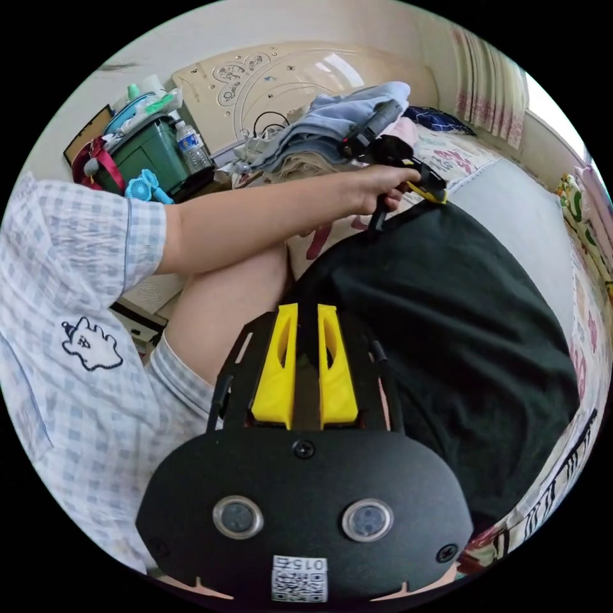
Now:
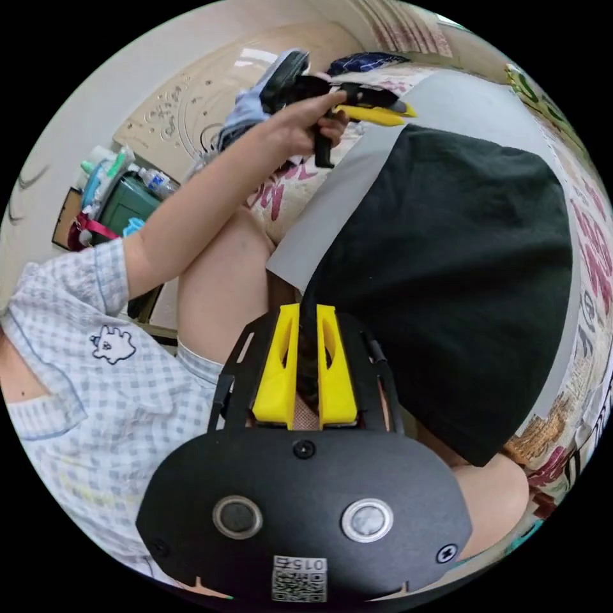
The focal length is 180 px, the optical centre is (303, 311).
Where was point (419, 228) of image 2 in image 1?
[433, 420]
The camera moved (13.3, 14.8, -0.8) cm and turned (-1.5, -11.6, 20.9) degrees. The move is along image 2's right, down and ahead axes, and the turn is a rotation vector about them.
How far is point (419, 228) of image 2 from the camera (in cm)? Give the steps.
Match in image 1: (433, 420)
Lens distortion: too large to triangulate
Estimated depth: about 14.8 cm
